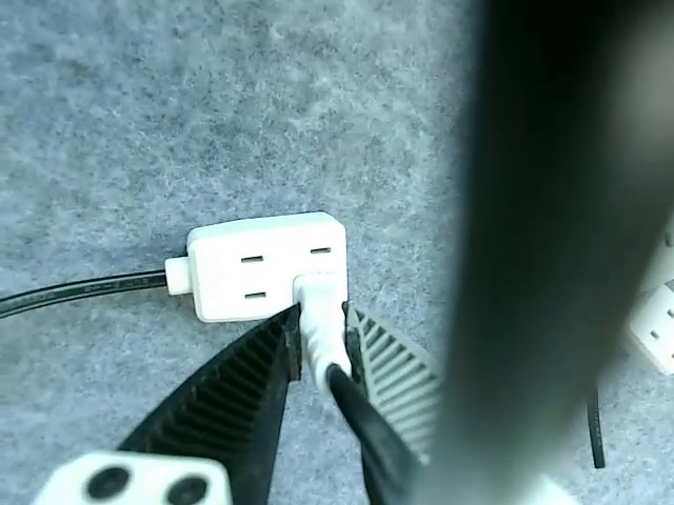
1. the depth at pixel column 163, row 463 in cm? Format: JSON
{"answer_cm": 7.4}
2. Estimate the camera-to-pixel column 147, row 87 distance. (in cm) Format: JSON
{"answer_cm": 14.6}
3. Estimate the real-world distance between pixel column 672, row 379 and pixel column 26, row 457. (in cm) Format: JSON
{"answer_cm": 31.9}
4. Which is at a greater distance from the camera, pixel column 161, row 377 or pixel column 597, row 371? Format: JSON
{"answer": "pixel column 597, row 371"}
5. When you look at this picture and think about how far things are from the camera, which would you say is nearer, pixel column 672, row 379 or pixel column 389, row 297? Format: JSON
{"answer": "pixel column 389, row 297"}
